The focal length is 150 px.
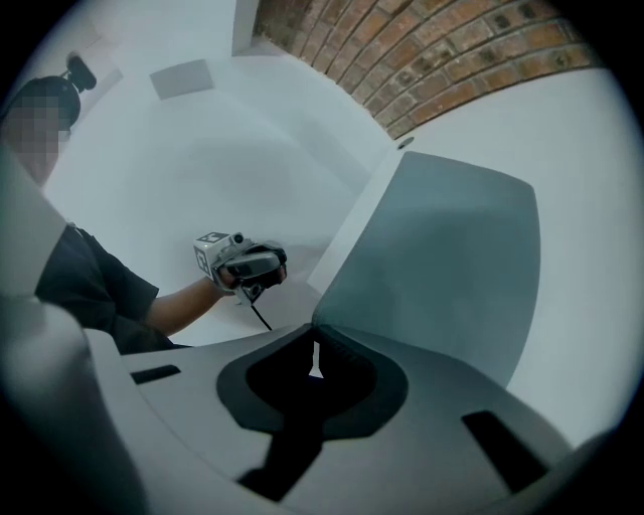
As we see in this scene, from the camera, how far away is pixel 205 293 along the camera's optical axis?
242mm

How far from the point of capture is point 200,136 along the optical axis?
1.205ft

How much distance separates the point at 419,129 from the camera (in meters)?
0.359

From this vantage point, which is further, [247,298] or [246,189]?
[246,189]

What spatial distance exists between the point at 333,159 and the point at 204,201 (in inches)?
17.44

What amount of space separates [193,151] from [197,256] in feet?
1.357

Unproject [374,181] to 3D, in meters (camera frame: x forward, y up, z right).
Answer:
(0.416, 0.213, 0.166)

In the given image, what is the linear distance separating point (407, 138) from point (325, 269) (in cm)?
50.7

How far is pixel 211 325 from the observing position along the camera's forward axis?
415mm

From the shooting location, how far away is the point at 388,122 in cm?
41.8

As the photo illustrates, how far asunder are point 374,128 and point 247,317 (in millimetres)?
802

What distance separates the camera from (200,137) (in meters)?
0.368

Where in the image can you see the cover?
[444, 263]

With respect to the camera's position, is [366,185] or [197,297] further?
[366,185]

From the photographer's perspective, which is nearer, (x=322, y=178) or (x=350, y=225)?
(x=350, y=225)

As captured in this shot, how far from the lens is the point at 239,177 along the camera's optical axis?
432mm

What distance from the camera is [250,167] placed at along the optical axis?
439 millimetres

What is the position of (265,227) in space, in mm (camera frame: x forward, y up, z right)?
(470, 80, -173)
